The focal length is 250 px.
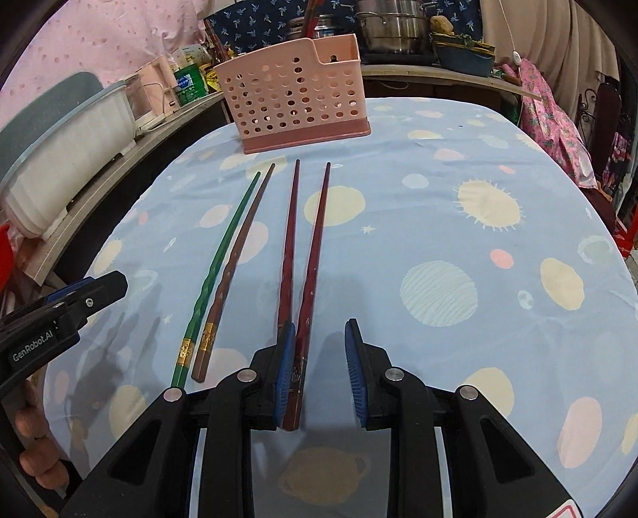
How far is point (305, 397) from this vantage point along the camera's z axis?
0.115 metres

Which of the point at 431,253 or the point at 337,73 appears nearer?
the point at 431,253

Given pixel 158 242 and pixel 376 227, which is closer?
pixel 376 227

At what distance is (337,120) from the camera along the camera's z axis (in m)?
0.277

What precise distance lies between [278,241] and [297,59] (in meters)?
0.228

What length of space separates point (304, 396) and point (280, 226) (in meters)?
0.135

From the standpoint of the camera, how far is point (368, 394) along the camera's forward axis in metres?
0.072

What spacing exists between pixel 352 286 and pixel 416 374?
0.217 feet

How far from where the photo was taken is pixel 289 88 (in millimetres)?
244

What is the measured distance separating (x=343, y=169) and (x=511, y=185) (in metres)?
0.176

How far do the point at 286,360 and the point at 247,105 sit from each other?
31.7 centimetres

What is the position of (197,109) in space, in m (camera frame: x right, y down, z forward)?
(-0.329, -0.424, 0.501)

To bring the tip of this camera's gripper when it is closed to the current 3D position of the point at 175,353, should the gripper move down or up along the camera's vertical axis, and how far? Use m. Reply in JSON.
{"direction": "down", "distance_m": 0.024}

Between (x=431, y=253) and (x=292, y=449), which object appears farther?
(x=431, y=253)

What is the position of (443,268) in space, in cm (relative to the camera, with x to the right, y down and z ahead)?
(7.9, 0.1, 14.6)

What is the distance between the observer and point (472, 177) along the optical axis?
0.196 meters

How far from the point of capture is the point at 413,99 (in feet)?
1.277

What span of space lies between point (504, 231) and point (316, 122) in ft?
0.828

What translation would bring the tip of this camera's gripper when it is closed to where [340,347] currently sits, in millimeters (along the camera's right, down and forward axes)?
(10, 7, 0)

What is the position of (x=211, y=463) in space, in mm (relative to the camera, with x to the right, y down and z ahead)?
(-27, 48, 42)

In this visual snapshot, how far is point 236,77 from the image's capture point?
0.764 ft

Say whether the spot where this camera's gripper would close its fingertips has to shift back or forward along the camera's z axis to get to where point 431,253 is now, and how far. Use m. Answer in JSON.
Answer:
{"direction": "forward", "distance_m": 0.025}

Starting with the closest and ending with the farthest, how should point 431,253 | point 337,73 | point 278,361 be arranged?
point 278,361 → point 431,253 → point 337,73

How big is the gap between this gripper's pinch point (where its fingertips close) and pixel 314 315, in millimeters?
18

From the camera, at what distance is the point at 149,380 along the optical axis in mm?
133

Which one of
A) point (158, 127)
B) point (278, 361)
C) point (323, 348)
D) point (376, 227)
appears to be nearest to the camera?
point (278, 361)

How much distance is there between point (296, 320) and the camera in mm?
144
